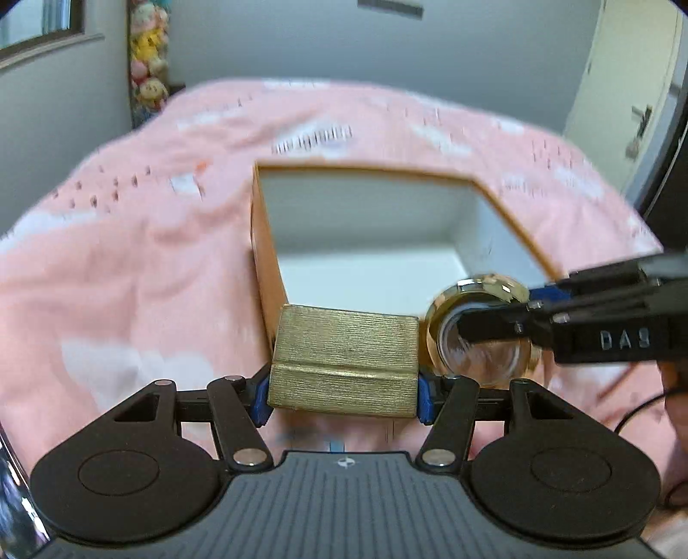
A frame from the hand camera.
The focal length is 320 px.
Where in the image can you see the gold block?
Answer:
<346, 361>
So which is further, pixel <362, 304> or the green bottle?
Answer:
not in frame
Can you tell if pixel <416, 56> is more than 30 inches away from the camera? Answer yes or no.
Answer:
yes
